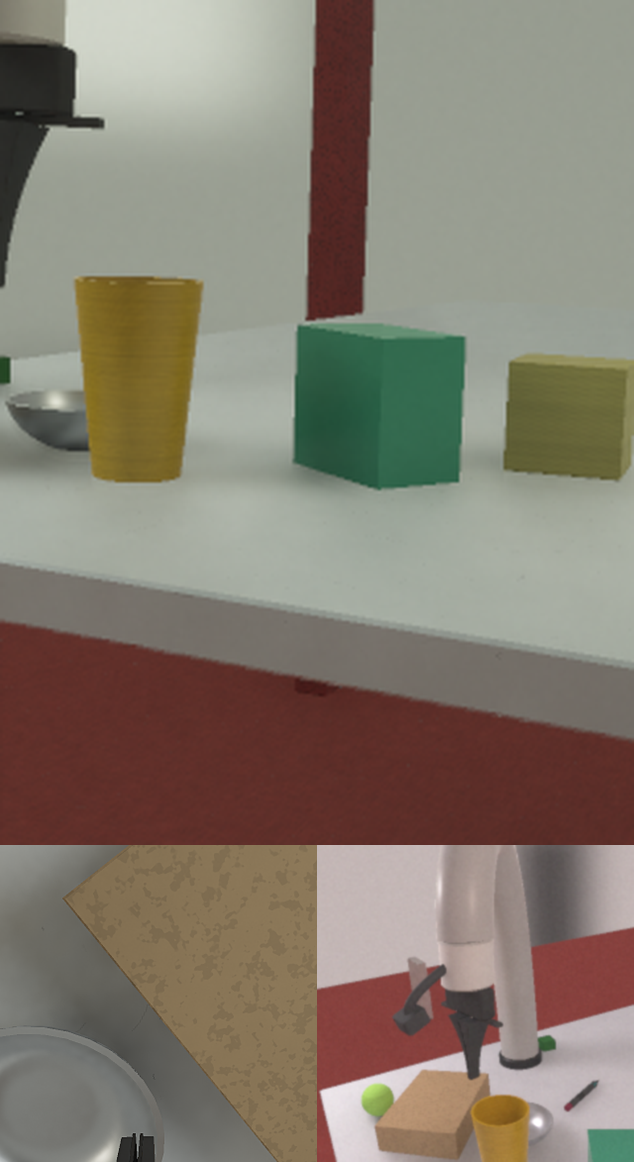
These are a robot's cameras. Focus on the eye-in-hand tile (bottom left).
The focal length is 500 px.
What about the bowl, within 8cm of the jaw tips?
A. No B. Yes
A.
